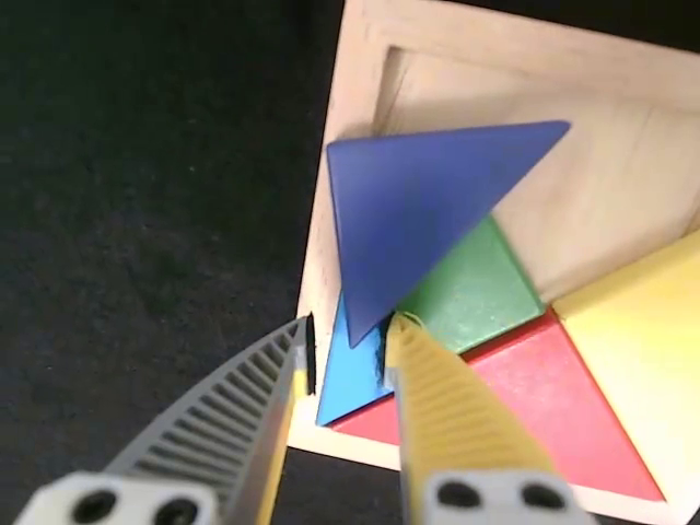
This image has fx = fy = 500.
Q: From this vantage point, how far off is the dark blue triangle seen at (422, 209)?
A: Close to 10.8 cm.
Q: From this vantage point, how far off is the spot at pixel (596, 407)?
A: Close to 12.9 cm.
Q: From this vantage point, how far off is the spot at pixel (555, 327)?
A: Close to 12.1 cm.
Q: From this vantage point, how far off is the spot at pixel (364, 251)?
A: Close to 11.2 cm.
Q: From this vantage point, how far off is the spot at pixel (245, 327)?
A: Close to 13.5 cm.
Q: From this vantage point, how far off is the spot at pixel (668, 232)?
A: Close to 11.3 cm.
